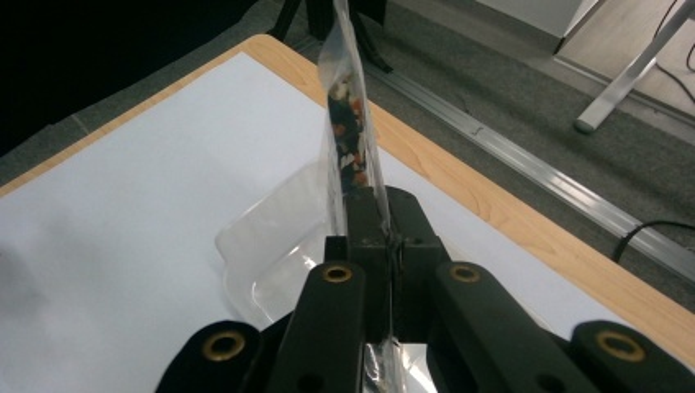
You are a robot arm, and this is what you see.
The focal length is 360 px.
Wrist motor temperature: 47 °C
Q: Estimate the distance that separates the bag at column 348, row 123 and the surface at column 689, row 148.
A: Approx. 1607 mm
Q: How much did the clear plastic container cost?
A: The photo doesn't show a price, so I can't tell what it cost.
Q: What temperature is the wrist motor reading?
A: The wrist motor is reading 47 °C.
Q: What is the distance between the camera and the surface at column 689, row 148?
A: Approx. 1216 mm
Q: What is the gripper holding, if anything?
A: It is holding a clear plastic bag with small dark, orange and pale pieces inside.
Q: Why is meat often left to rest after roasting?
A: Resting lets the juices settle back through the meat, so less runs out when it is cut.
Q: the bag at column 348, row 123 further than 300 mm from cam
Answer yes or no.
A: No
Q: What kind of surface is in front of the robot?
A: A white tabletop with a wood-coloured edge.
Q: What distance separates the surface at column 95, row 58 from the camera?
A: Approx. 1009 mm
